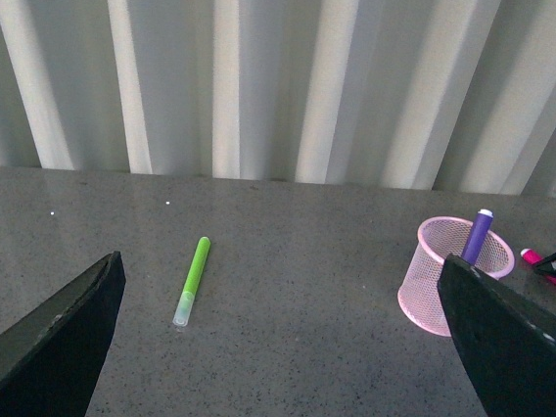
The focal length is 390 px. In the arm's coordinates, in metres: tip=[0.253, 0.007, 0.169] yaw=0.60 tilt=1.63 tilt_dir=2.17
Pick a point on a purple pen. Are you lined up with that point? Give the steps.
Purple pen: pixel (483, 220)
Spot straight below the gripper: below the picture
Offset right in the picture ≈ 0.248 m
Offset up in the picture ≈ 0.265 m
Picture right, in the arm's axes = (cos(yaw), sin(yaw)) = (cos(0.60), sin(0.60)) = (0.825, 0.565)
Picture up, in the arm's axes = (-sin(yaw), cos(yaw)) = (-0.565, 0.825)
Move = offset right · picture right + offset up · picture up = 0.248 · (0.825, 0.565) + 0.265 · (-0.565, 0.825) = (0.055, 0.359) m
Target = tip + move = (0.253, 0.007) + (0.055, 0.359) = (0.308, 0.366) m
Length of the move = √(0.055² + 0.359²) = 0.363 m
Lined up (within 0.02 m)? 0.363 ≥ 0.02, so no
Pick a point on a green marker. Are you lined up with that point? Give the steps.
Green marker: pixel (180, 319)
Spot straight below the gripper: below the picture
Offset right in the picture ≈ -0.067 m
Offset up in the picture ≈ 0.229 m
Picture right, in the arm's axes = (cos(yaw), sin(yaw)) = (cos(0.60), sin(0.60)) = (0.825, 0.565)
Picture up, in the arm's axes = (-sin(yaw), cos(yaw)) = (-0.565, 0.825)
Move = offset right · picture right + offset up · picture up = -0.067 · (0.825, 0.565) + 0.229 · (-0.565, 0.825) = (-0.185, 0.151) m
Target = tip + move = (0.253, 0.007) + (-0.185, 0.151) = (0.068, 0.158) m
Length of the move = √((-0.185)² + 0.151²) = 0.239 m
Lined up (within 0.02 m)? 0.239 ≥ 0.02, so no
